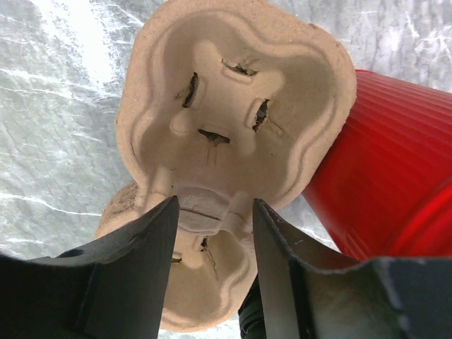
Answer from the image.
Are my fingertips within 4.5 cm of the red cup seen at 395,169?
No.
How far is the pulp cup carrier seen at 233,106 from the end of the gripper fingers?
6.0 cm.
